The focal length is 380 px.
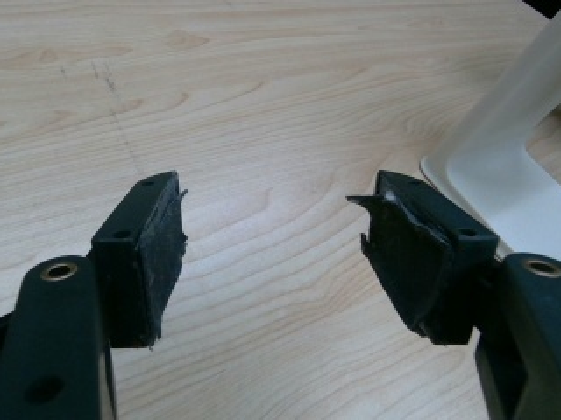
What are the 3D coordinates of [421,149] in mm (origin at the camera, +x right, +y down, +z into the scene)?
(111, -48, 309)

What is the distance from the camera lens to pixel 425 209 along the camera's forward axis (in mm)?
91

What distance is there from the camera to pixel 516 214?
10.85 inches

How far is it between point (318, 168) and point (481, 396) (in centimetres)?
15.8

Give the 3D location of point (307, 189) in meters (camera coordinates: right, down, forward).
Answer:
(0.017, -0.013, 0.248)

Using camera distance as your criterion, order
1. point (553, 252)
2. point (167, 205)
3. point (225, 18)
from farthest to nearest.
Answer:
point (225, 18) > point (553, 252) > point (167, 205)

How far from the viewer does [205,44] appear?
310 mm

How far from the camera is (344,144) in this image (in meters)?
0.285

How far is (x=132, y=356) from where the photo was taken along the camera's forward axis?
16.1cm

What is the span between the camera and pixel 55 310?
0.061 m

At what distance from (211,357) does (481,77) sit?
0.400 meters

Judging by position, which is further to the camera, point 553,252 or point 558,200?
point 558,200

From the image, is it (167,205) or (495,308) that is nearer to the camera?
(495,308)

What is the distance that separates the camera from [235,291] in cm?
19.3

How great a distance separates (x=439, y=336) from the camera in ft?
0.284

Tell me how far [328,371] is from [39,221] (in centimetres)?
16.1

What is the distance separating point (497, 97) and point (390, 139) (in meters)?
0.081

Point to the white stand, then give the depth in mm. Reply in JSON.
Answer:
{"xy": [521, 191], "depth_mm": 293}
